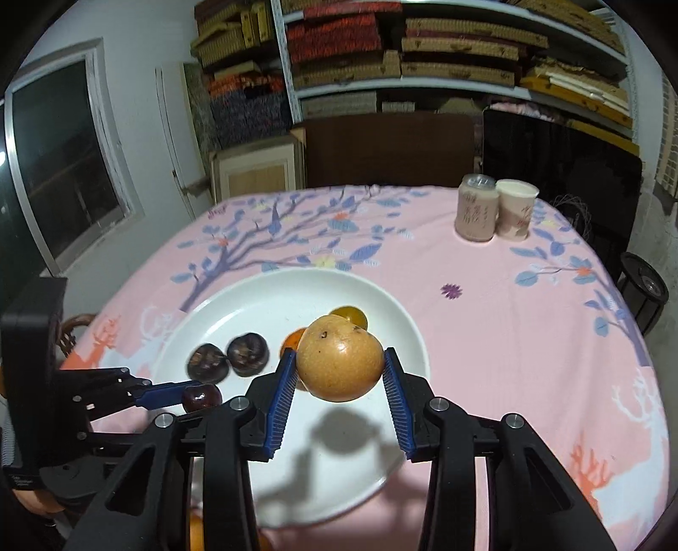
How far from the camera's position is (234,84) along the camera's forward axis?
111.6 centimetres

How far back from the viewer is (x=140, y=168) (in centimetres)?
96.5

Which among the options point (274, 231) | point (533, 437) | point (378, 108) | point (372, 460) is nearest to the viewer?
point (533, 437)

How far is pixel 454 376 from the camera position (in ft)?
0.68

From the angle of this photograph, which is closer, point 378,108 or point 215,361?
point 215,361

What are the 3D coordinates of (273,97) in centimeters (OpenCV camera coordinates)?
(-37.8, -106.6, 113.4)

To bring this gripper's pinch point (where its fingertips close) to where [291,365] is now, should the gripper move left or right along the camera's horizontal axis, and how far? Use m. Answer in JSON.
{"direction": "left", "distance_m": 0.022}

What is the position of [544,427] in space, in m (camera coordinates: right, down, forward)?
(0.166, 0.113, 0.141)

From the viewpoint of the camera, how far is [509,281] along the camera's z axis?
283 millimetres

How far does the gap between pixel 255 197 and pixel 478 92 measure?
1145 mm

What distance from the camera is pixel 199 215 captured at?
4.695 ft

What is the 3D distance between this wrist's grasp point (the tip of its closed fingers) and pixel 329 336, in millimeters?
26

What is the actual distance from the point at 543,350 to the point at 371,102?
1.26 meters

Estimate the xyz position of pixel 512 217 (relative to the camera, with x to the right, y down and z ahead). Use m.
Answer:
(0.260, -0.109, 0.324)

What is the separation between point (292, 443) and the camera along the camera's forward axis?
0.575 feet

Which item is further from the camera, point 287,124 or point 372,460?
point 287,124

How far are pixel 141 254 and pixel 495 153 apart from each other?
1796 mm

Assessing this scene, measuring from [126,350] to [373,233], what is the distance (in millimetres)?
413

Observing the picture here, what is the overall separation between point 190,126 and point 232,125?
0.889 feet

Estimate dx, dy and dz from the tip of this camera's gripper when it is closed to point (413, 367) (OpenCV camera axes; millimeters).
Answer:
(56, 25, 62)

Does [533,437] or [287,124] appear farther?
[287,124]

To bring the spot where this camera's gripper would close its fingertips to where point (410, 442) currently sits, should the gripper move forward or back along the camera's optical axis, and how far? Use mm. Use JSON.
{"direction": "back", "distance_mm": 66}

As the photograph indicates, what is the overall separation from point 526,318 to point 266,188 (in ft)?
4.46

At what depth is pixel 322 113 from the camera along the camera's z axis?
1114mm

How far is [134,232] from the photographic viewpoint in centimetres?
103.8

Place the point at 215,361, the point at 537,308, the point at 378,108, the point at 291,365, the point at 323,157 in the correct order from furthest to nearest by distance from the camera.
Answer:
the point at 323,157 → the point at 378,108 → the point at 537,308 → the point at 215,361 → the point at 291,365

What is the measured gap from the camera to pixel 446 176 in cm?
107.5
